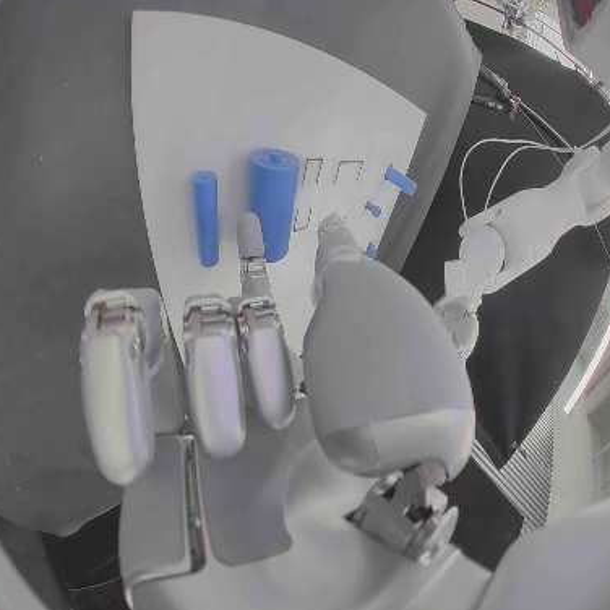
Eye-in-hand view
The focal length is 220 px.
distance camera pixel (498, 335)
75.8 cm
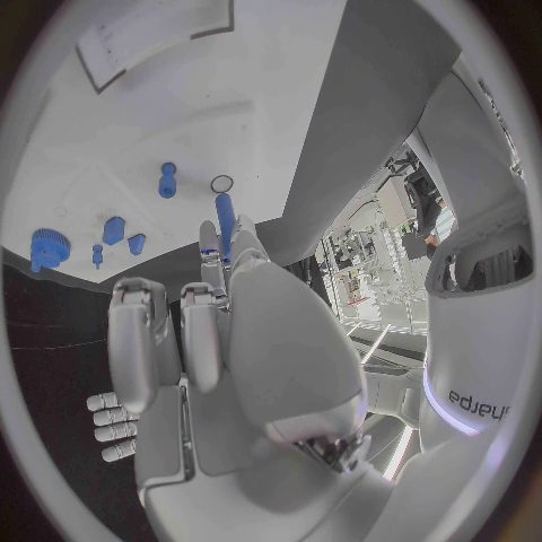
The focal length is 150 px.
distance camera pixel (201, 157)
10.4 cm
